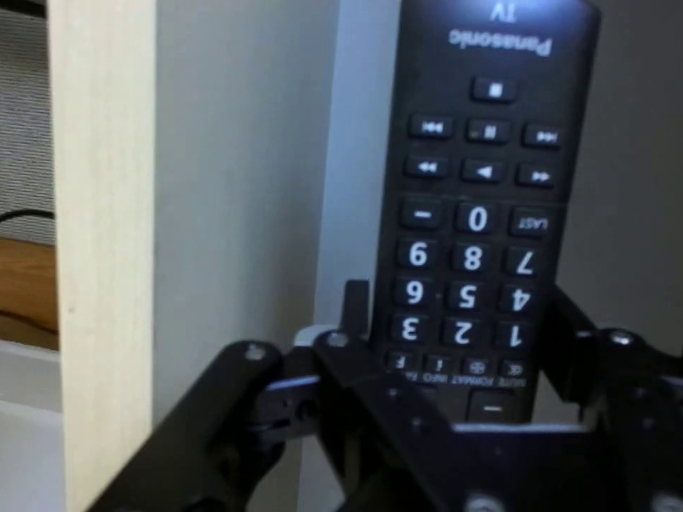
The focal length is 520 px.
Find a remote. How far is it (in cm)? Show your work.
Pixel: (484, 192)
Edges: (382, 196), (565, 215)
Span in pixels = √((565 − 382)² + (215 − 196)²) = 184 px
Physical span ≈ 4.9 cm
Distance from the camera = focal length × physical span / span in pixels = 520 × 4.9 / 184 = 13.8 cm
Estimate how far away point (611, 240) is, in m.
0.28
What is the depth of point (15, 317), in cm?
113.4
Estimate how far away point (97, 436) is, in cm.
14.6
